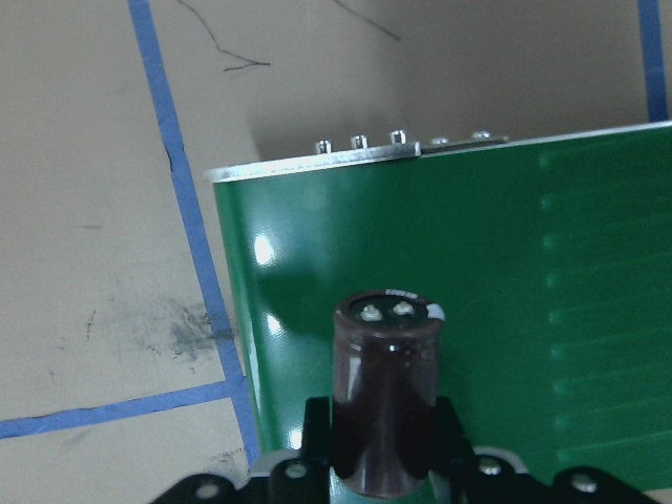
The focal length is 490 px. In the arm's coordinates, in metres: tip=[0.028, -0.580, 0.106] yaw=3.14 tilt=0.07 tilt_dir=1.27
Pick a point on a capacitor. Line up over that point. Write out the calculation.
Capacitor: pixel (385, 389)
Spot straight below the gripper: (376, 428)
Offset right in the image ≈ 0.002 m
Offset up in the image ≈ 0.025 m
Image right, in the arm's axes = (cos(yaw), sin(yaw)) = (cos(3.14), sin(3.14)) = (-1.000, 0.002)
Image up, in the arm's axes = (-sin(yaw), cos(yaw)) = (-0.002, -1.000)
Move = offset right × image right + offset up × image up = 0.002 × (-1.000, 0.002) + 0.025 × (-0.002, -1.000) = (-0.002, -0.025) m
New position = tip + move = (0.028, -0.580) + (-0.002, -0.025) = (0.026, -0.605) m
Distance to move = √((-0.002)² + (-0.025)²) = 0.025 m
Lined up already (within 0.02 m)? 0.025 ≥ 0.02, so no
